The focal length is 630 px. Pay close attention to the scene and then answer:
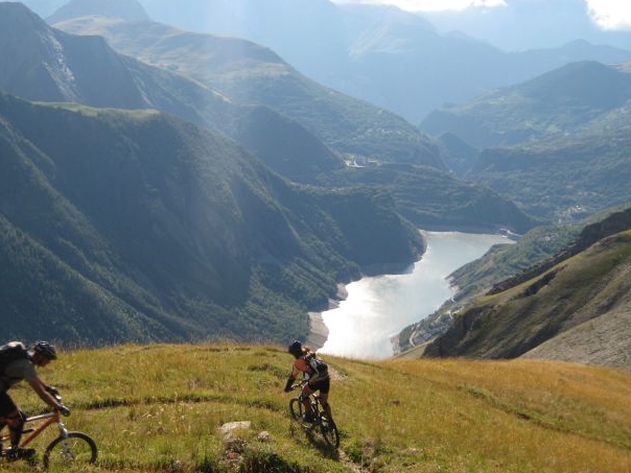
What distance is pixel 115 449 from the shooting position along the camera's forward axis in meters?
16.0

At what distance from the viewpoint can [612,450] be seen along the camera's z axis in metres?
28.0

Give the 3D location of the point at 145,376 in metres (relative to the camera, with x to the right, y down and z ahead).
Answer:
(-6.51, 5.38, 23.60)

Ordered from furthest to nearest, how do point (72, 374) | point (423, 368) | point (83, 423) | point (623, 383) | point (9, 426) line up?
point (623, 383) > point (423, 368) > point (72, 374) > point (83, 423) > point (9, 426)

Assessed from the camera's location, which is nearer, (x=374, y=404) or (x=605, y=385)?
(x=374, y=404)

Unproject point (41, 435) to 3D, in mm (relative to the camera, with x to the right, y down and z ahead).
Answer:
(-7532, 5488, 16696)

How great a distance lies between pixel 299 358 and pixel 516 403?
19115 millimetres

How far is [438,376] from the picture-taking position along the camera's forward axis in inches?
1499

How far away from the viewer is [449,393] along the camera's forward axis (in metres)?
33.1

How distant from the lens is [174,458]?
617 inches

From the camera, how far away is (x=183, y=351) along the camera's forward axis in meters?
29.8

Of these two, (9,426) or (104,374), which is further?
(104,374)

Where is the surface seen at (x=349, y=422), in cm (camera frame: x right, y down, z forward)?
(116, 641, 2147)

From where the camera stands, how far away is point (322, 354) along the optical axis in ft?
120

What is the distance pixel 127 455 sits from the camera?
15.5 m

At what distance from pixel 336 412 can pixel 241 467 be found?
7.00m

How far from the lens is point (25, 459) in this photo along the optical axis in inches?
592

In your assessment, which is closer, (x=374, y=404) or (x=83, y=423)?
(x=83, y=423)

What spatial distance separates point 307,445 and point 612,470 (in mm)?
11541

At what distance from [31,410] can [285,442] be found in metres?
7.97

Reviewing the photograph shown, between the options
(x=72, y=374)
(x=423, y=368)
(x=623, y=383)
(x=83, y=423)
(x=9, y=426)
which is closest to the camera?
(x=9, y=426)

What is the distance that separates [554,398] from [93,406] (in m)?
27.6

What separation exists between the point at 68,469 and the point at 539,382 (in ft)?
112
